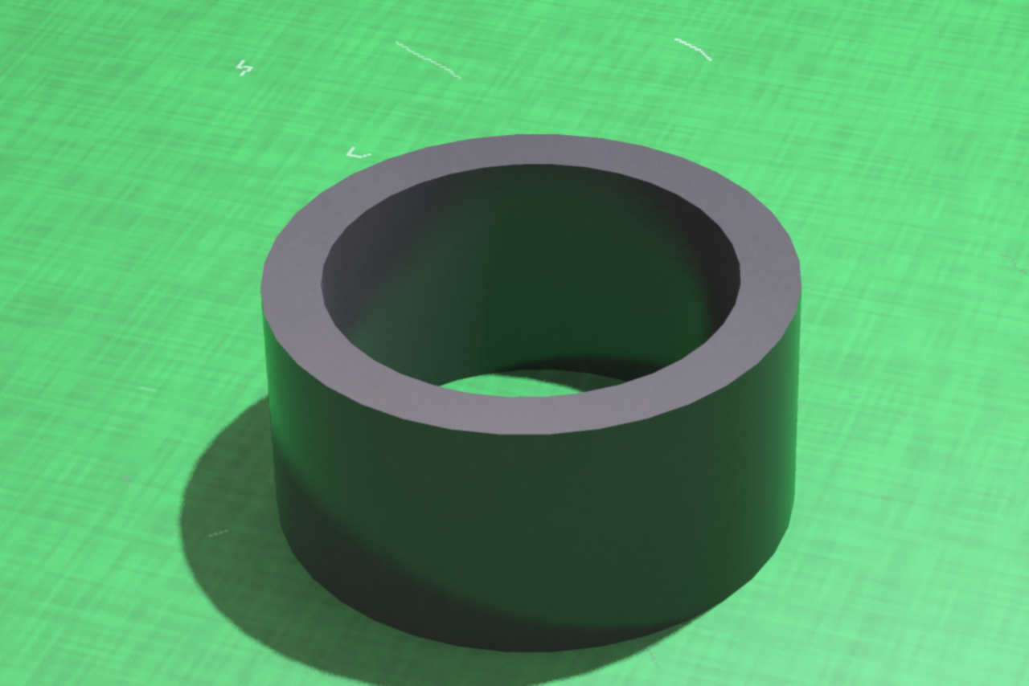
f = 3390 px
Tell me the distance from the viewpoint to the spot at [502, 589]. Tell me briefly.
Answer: Approximately 23.4in.
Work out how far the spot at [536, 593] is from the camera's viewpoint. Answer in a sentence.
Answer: The spot at [536, 593] sits about 23.4in away.
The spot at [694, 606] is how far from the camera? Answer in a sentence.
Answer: It's about 23.9in away.
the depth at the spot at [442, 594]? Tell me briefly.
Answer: About 23.5in from the camera.
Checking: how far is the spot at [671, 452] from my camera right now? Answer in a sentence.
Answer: It's roughly 23.0in from the lens.
